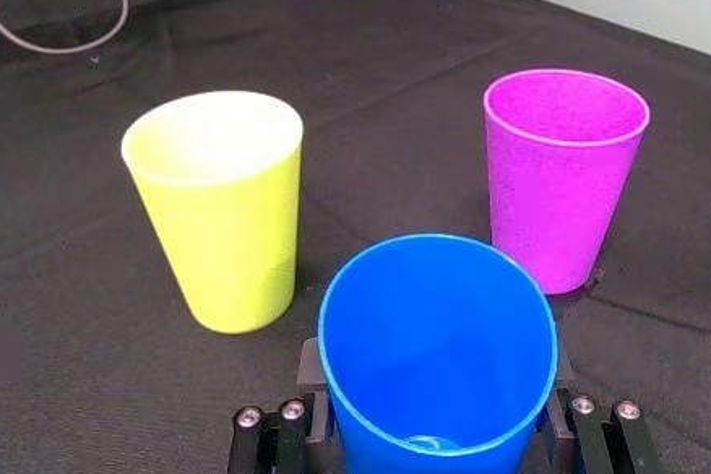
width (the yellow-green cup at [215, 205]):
0.05 meters
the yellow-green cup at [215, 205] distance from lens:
0.21 meters
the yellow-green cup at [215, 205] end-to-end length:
0.09 meters
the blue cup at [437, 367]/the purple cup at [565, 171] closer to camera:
the blue cup
